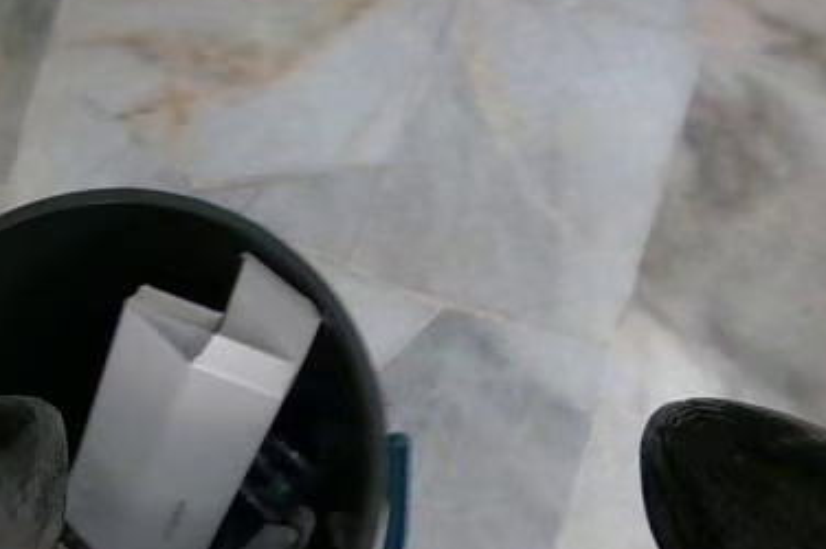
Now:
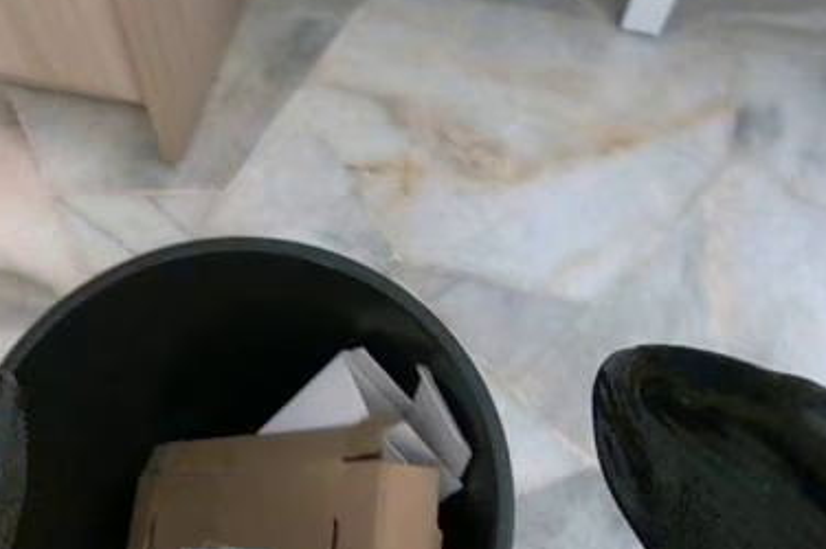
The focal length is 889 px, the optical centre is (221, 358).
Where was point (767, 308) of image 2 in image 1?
[542, 109]
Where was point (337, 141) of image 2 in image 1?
[99, 96]
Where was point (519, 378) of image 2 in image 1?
[351, 254]
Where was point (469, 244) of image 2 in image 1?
[259, 149]
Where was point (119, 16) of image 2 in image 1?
out of view
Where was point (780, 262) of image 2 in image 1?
[538, 64]
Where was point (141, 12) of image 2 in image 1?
out of view
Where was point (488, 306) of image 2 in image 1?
[298, 199]
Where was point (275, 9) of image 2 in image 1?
out of view
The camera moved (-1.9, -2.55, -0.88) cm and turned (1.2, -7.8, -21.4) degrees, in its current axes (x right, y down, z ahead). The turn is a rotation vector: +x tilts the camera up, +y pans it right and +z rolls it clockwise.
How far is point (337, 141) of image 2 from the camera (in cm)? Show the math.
Match in image 1: (99, 96)
Lens distortion: small
Corrected for the turn = (99, 96) rotated by (-1.2, 7.8, 21.4) degrees = (318, 112)
Parallax in y = 112 - 141 = -29 px
Pixels from centre = 112 - 358 = -246 px
Depth = (focal length * move down - pixels from centre * move ahead) / parallax = (889 * (-2.55) - (-246) * (-0.88)) / (-29) = (-2266.95 - 216.48) / (-29) = -2483.43 / (-29) = 85.6 cm
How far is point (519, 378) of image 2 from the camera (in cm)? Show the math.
Match in image 1: (351, 254)
Lens distortion: small
Corrected for the turn = (351, 254) rotated by (-1.2, 7.8, 21.4) degrees = (502, 348)
Parallax in y = 348 - 378 = -30 px
Pixels from centre = 348 - 358 = -10 px
Depth = (focal length * move down - pixels from centre * move ahead) / parallax = (889 * (-2.55) - (-10) * (-0.88)) / (-30) = (-2266.95 - 8.8) / (-30) = -2275.75 / (-30) = 75.9 cm
